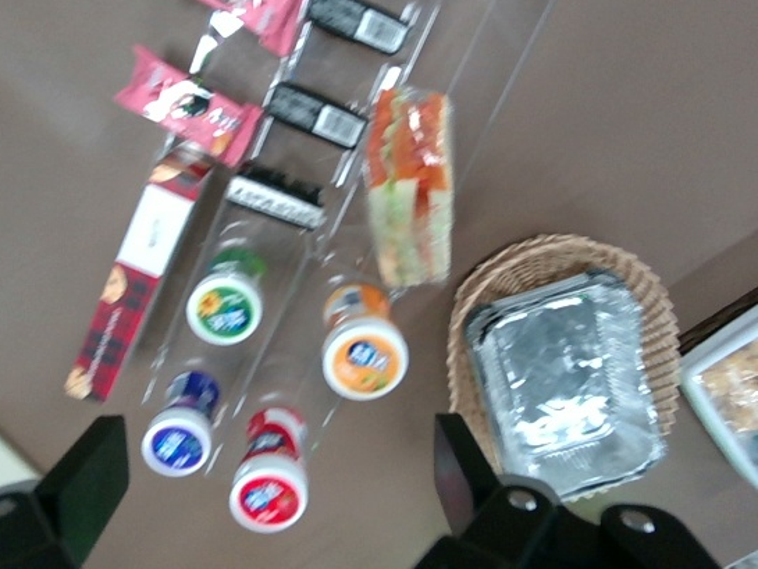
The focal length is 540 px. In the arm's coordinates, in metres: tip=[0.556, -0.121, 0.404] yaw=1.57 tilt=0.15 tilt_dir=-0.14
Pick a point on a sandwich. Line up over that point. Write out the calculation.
Sandwich: at (413, 187)
Spot straight below the gripper: (314, 208)
Gap right in the image ≈ 0.059 m
Gap up in the image ≈ 0.036 m
Image right, in the arm's axes = (cos(yaw), sin(yaw)) = (cos(1.57), sin(1.57)) = (0.001, 1.000)
Image up, in the arm's axes = (-sin(yaw), cos(yaw)) = (-1.000, 0.001)
Move = gap right × image right + gap up × image up = 0.059 × (0.001, 1.000) + 0.036 × (-1.000, 0.001) = (-0.036, 0.059) m
Target = tip + move = (0.556, -0.121) + (-0.036, 0.059) = (0.520, -0.062) m
Length of the move = √((-0.036)² + 0.059²) = 0.069 m
Lined up before the move (within 0.02 m)? 0.069 ≥ 0.02, so no
